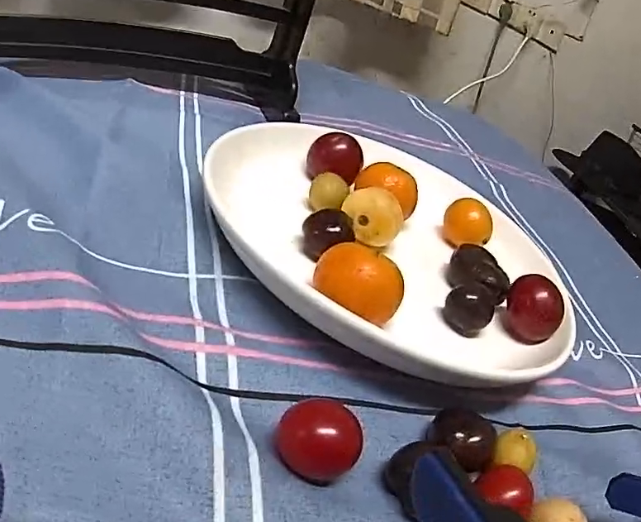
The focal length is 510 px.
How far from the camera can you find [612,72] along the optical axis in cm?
128.4

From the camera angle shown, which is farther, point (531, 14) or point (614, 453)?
point (531, 14)

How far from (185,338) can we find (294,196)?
15.9cm

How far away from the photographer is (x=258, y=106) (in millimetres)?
494

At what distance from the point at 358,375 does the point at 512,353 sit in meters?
0.113

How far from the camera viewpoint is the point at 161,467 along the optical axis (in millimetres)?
162

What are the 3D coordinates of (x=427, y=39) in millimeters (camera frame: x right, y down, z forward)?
(284, -539, 1152)

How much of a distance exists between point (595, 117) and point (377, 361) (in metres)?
1.483

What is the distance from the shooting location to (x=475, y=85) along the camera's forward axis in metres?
1.220

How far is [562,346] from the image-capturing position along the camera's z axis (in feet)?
0.895

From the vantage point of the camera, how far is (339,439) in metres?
0.175

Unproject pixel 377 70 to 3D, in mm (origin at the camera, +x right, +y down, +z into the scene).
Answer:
(155, -459, 1177)

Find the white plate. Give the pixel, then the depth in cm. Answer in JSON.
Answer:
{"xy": [388, 354], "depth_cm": 21.6}

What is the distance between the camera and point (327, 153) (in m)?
0.359

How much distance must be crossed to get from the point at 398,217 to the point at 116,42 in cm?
30.5

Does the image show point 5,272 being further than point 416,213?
No

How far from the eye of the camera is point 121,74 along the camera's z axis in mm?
449

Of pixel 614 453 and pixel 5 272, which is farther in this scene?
pixel 614 453
